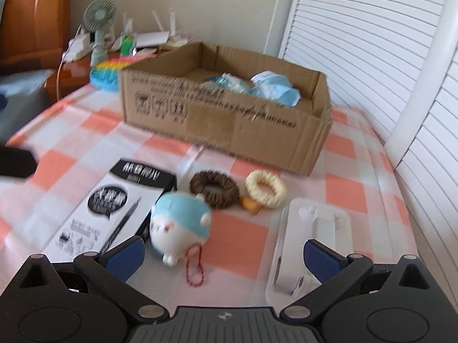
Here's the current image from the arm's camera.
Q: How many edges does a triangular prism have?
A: Nine edges
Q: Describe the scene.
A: A table with a checkered cloth holds a large open box, a small round toy, two coiled hair ties, a black and white package and a white plastic item. A small fan and some clutter sit in the background, with white slatted panels on the right. Dark gripper parts with blue pads show at the bottom of the view.
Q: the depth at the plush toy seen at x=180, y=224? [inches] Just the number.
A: 6.5
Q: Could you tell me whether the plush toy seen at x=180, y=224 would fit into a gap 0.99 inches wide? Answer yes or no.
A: no
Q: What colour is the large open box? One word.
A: Brown
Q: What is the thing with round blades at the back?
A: A small fan
